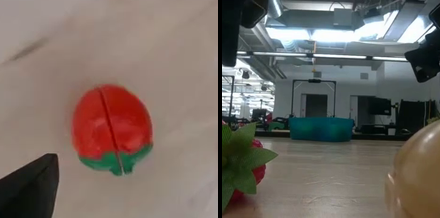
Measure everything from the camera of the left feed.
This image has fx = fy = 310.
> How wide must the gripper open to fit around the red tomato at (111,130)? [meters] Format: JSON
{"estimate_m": 0.039}
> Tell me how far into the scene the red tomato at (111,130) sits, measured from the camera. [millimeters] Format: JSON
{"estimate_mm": 140}
